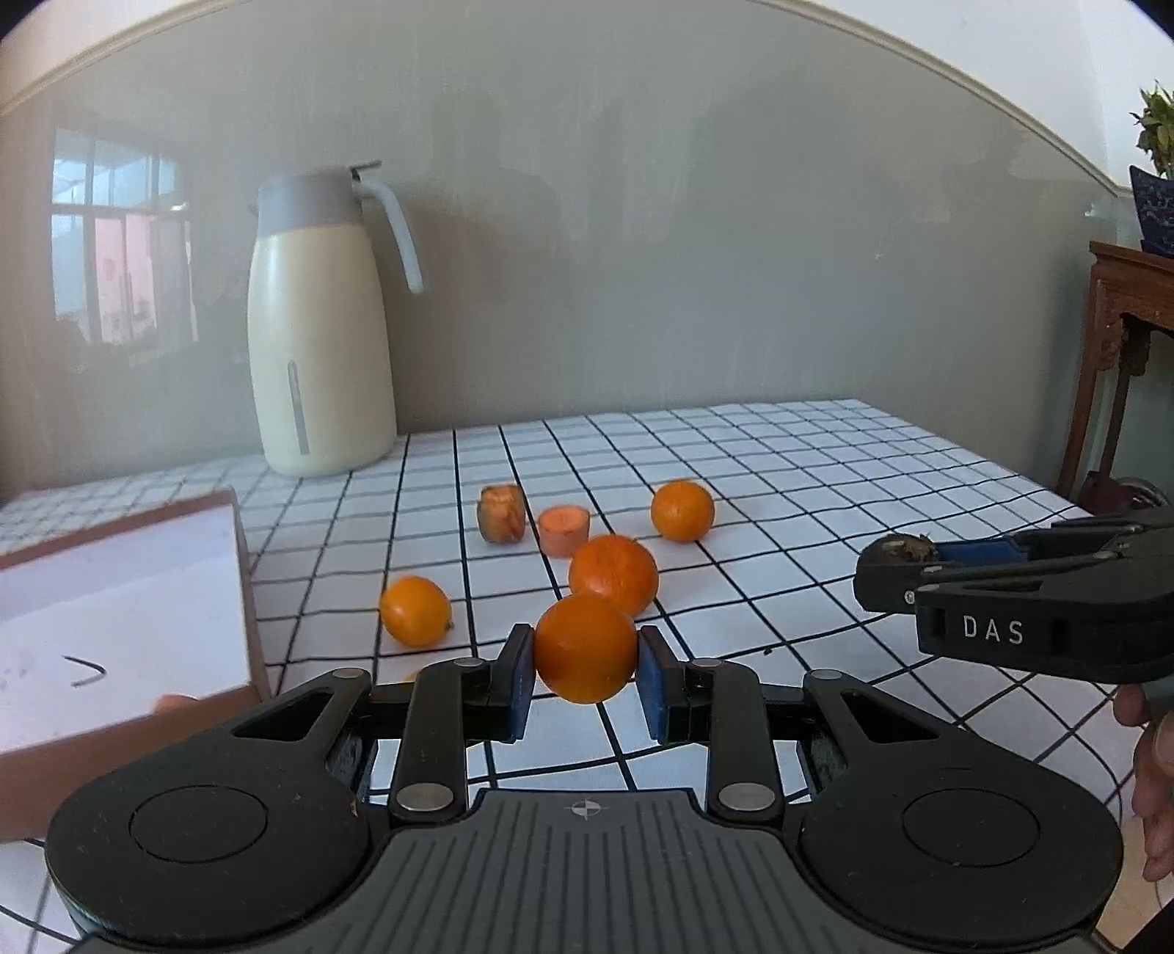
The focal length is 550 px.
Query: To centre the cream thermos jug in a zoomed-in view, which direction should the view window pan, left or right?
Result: left
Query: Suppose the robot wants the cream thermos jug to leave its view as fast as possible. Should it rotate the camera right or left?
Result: right
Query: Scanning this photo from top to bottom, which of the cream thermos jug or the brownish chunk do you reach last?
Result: the brownish chunk
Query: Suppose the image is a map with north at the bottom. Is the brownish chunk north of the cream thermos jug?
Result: yes
